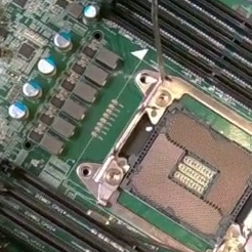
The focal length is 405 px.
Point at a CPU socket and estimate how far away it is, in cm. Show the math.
Pixel: (195, 176)
Edges: (153, 241), (236, 112)
Size in pixels = sqrt((236 - 153)^2 + (241 - 112)^2) = 153 px
Real size ≈ 7.9 cm
Distance from the camera = focal length * real size / size in pixels = 405 * 7.9 / 153 = 20.9 cm
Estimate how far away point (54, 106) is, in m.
0.207
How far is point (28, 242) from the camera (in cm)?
20.5
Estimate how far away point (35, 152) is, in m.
0.206
